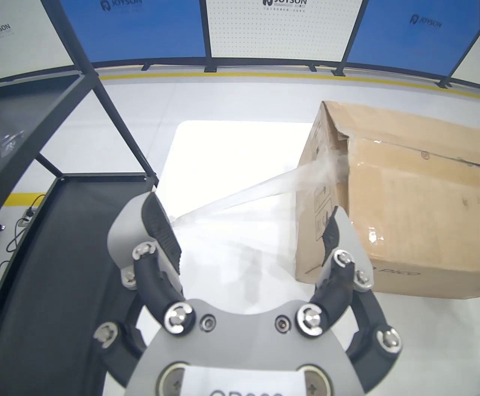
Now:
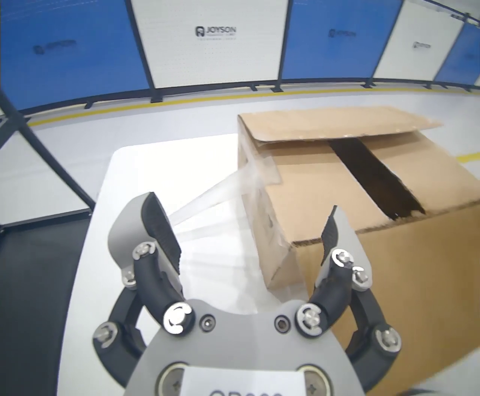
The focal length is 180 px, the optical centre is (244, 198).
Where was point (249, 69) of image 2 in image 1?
[312, 46]
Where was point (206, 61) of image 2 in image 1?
[268, 32]
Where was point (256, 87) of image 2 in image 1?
[316, 68]
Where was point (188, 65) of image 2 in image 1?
[248, 36]
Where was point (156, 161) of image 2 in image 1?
[218, 139]
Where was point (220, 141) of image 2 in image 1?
[284, 128]
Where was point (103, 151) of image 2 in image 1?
[155, 116]
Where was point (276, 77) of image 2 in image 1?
[340, 59]
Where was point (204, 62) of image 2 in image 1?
[266, 33]
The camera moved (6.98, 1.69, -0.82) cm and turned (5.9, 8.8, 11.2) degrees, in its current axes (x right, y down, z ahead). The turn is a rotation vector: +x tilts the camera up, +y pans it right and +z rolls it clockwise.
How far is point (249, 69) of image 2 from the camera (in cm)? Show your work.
Same point in image 1: (312, 46)
Lens distortion: too large to triangulate
Depth ~ 206.0 cm
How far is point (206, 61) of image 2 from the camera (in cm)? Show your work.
Same point in image 1: (268, 32)
Lens distortion: too large to triangulate
Depth ~ 189.0 cm
